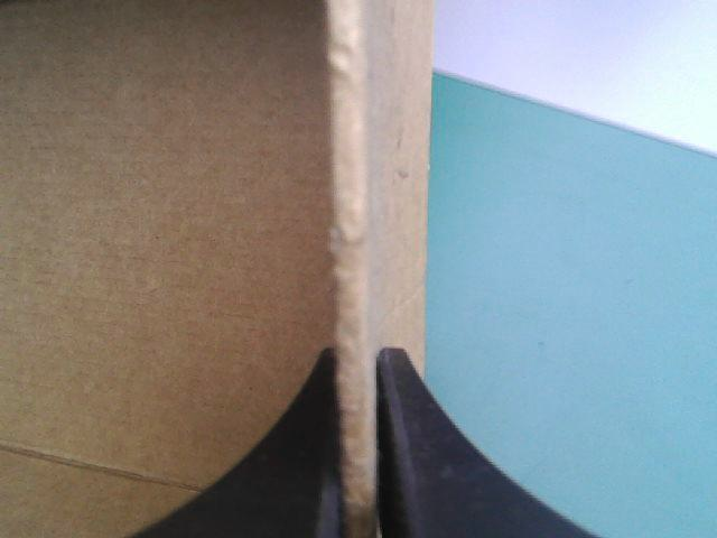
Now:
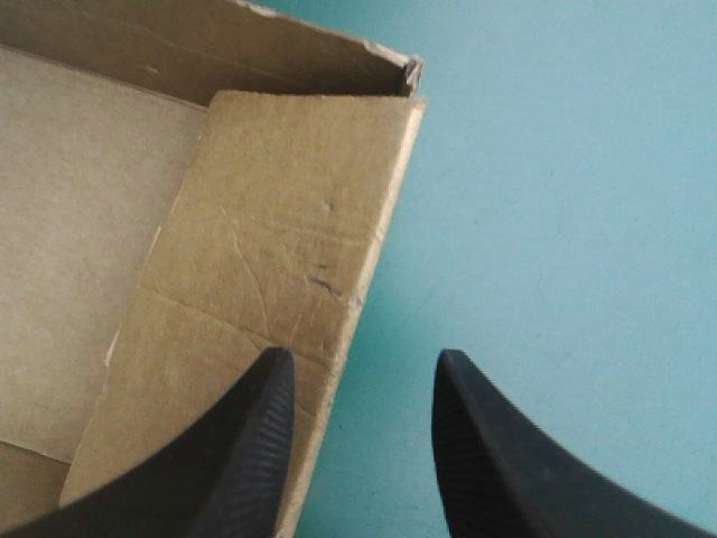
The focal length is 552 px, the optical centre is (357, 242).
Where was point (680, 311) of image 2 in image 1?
[517, 347]
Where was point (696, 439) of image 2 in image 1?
[535, 425]
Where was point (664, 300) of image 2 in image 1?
[506, 341]
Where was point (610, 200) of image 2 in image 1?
[470, 286]
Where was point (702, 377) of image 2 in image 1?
[535, 386]
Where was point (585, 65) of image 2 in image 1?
[451, 217]
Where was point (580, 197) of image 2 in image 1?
[453, 286]
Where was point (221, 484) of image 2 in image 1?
on the gripper
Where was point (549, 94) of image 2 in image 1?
[432, 233]
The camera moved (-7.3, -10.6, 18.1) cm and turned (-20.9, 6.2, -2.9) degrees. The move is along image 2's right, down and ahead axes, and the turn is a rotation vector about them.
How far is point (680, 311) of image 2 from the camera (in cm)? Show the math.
Match in image 1: (517, 347)
Lens distortion: small
With the camera's turn undone = (517, 347) rotated by (20.9, -6.2, 2.9) degrees = (453, 149)
Disparity in x = 453 - 680 = -227 px
Pixels from centre = 453 - 357 = 96 px
Depth = (focal length × move right - pixels from centre × move ahead) / disparity = (552 × (-7.3) - 96 × 18.1) / (-227) = (-4029.6 - 1737.6) / (-227) = -5767.2 / (-227) = 25.4 cm
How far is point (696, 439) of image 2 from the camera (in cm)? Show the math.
Match in image 1: (535, 425)
Lens distortion: small
With the camera's turn undone = (535, 425) rotated by (20.9, -6.2, 2.9) degrees = (459, 222)
Disparity in x = 459 - 696 = -237 px
Pixels from centre = 459 - 357 = 102 px
Depth = (focal length × move right - pixels from centre × move ahead) / disparity = (552 × (-7.3) - 102 × 18.1) / (-237) = (-4029.6 - 1846.2) / (-237) = -5875.8 / (-237) = 24.8 cm
